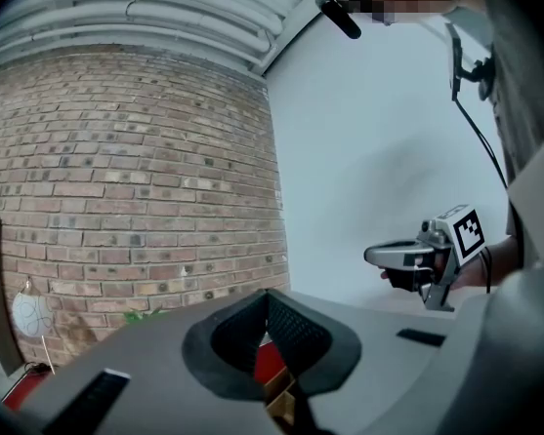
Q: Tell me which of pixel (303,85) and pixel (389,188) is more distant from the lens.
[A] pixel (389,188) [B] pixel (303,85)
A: B
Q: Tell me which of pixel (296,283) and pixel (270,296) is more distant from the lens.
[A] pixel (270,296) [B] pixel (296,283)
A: B
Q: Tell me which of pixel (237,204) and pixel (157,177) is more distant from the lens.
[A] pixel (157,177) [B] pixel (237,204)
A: B
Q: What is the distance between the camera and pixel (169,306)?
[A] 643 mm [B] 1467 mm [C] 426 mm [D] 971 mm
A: C
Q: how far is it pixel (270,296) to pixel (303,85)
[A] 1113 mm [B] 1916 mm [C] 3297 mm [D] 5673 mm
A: A
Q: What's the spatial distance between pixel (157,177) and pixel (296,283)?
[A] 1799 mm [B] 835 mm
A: B
